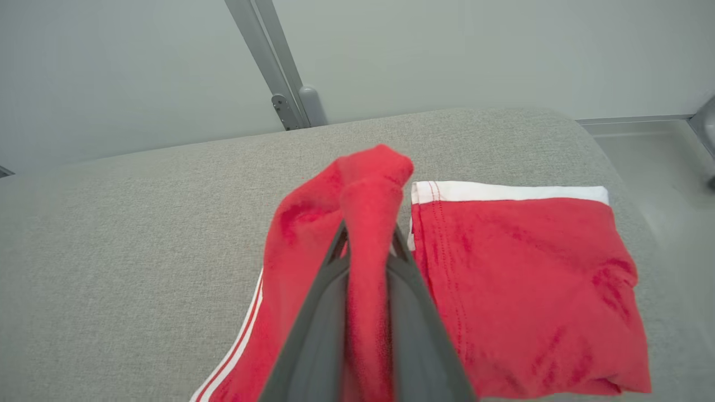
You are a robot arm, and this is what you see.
Input: Is it the case that the garment located at (530, 278) lies farther from the camera than the grey metal post located at (276, 73)? Return a boolean.
Output: false
Input: Is it the case that the light floor located at (659, 161) lies farther from the camera than the surface at (560, 213)? Return a boolean.
Output: true
Input: Is it the case that the surface at (545, 377) lies farther from the camera than the surface at (252, 187)? Return a boolean.
Output: false
